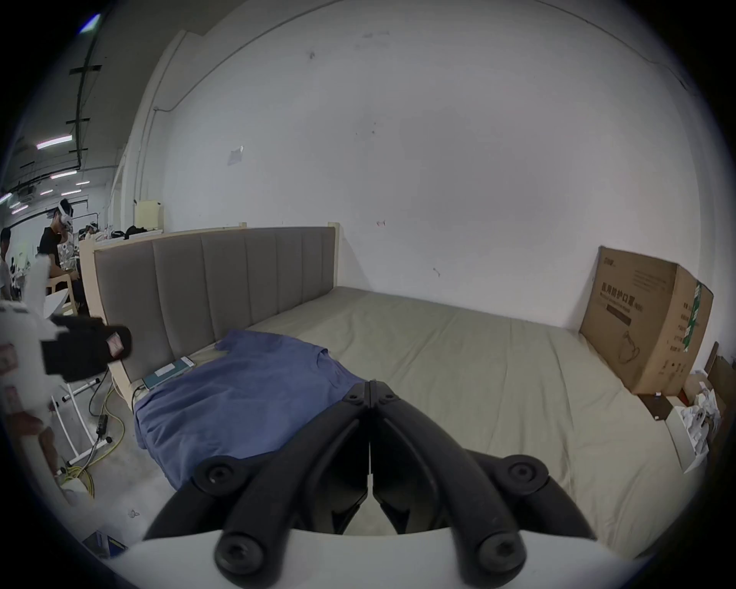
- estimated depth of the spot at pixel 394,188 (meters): 1.067
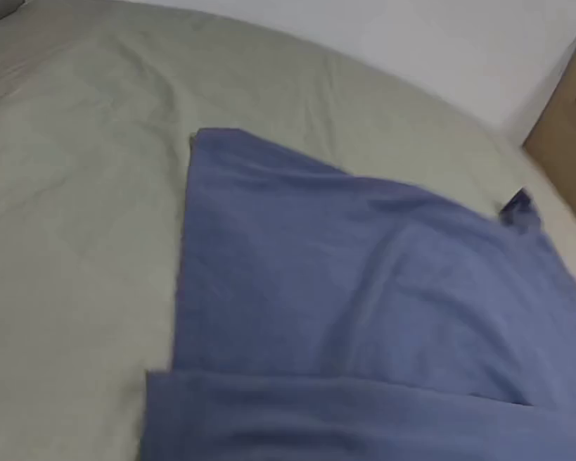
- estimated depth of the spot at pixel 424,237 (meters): 0.414
